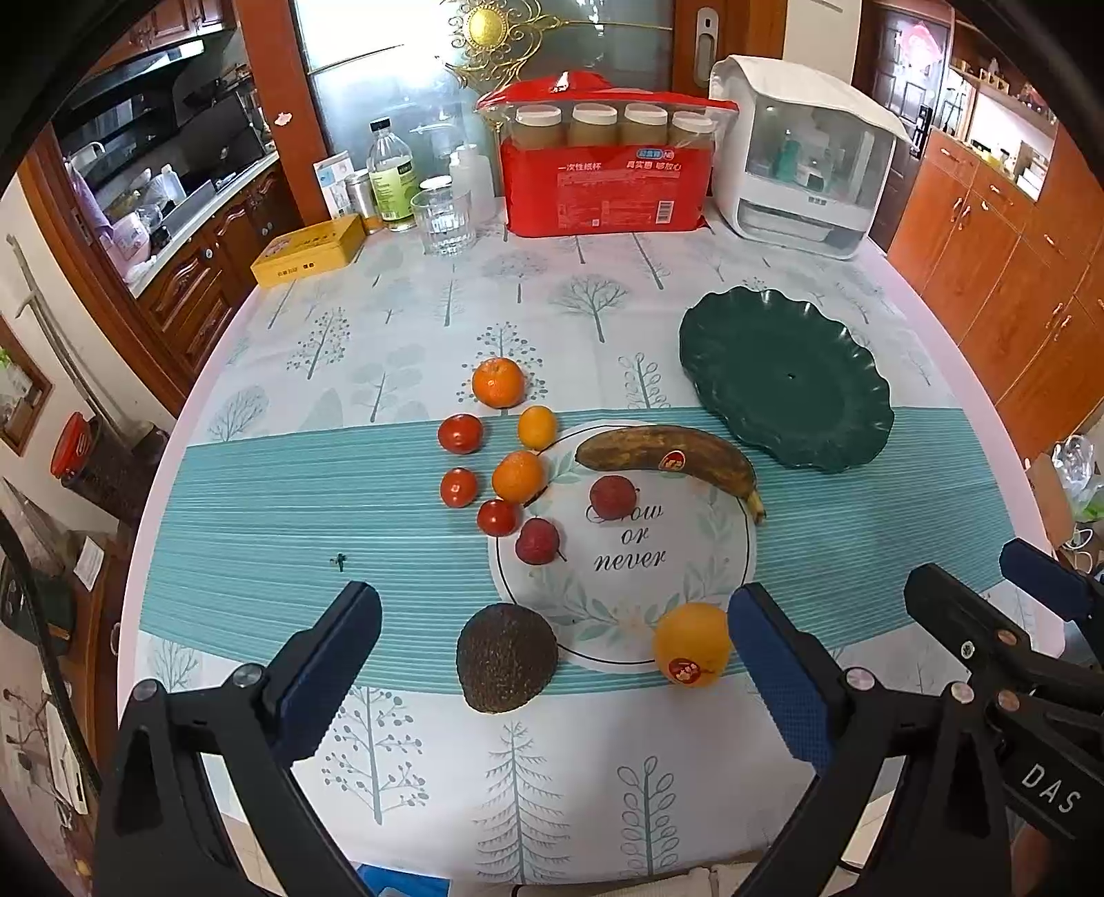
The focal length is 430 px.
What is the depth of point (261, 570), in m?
0.302
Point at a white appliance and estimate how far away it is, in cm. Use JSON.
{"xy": [806, 150], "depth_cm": 39.0}
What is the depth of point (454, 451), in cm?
34.0
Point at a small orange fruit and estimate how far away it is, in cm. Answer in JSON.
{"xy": [519, 475], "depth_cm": 30.3}
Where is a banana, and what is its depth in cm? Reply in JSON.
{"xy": [695, 452], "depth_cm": 30.9}
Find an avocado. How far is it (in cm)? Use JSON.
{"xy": [508, 652], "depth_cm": 21.9}
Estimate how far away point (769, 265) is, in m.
0.496
